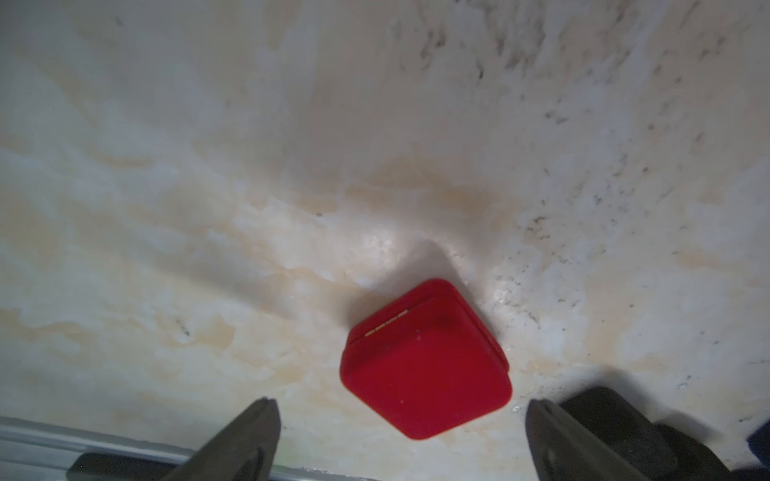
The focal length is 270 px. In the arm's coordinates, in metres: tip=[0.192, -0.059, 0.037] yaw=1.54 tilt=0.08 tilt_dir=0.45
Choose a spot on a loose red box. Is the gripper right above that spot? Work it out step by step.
Loose red box: pixel (425, 362)
Spot straight below the gripper: (393, 381)
Gap right in the image ≈ 0.012 m
Gap up in the image ≈ 0.010 m
Image right, in the arm's axes = (cos(yaw), sin(yaw)) = (cos(1.54), sin(1.54)) = (0.031, 1.000)
Image up, in the arm's axes = (-sin(yaw), cos(yaw)) = (-1.000, 0.031)
Move = gap right · image right + gap up · image up = 0.012 · (0.031, 1.000) + 0.010 · (-1.000, 0.031) = (-0.010, 0.012) m
Goal = tip + move = (0.192, -0.059) + (-0.010, 0.012) = (0.182, -0.047) m
Length of the move = √((-0.010)² + 0.012²) = 0.016 m
Lined up (within 0.02 m)? 0.016 < 0.02, so yes
